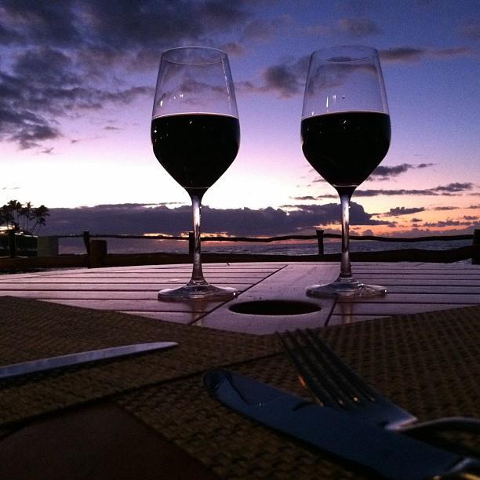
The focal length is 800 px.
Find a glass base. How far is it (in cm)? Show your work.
Position in the image: (198, 292)
Opposite edges: (158, 294), (238, 292)
Size in pixels = sqrt((238 - 158)**2 + (294 - 292)**2) = 80 px
Physical size ~ 6.2 cm
Depth = focal length * physical size / size in pixels = 800 * 6.2 / 80 = 62.0 cm
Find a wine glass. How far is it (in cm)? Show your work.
Position in the image: (196, 139)
Opposite edges: (194, 47), (198, 299)
Size in pixels = sqrt((198 - 194)**2 + (299 - 47)**2) = 252 px
Physical size ~ 20.8 cm
Depth = focal length * physical size / size in pixels = 800 * 20.8 / 252 = 66.0 cm
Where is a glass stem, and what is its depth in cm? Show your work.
Position in the image: (345, 234)
Opposite edges: (345, 188), (345, 281)
Size in pixels = 281 - 188 = 93 px
Physical size ~ 7.8 cm
Depth = focal length * physical size / size in pixels = 800 * 7.8 / 93 = 67.1 cm
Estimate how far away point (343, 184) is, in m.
0.706
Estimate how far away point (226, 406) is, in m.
0.376
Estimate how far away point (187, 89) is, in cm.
65.1
